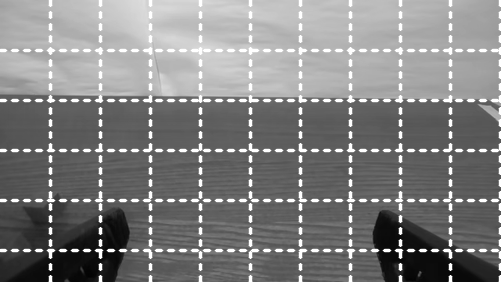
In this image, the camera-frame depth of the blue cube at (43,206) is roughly 29.9 centimetres.
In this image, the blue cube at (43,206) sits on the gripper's left.
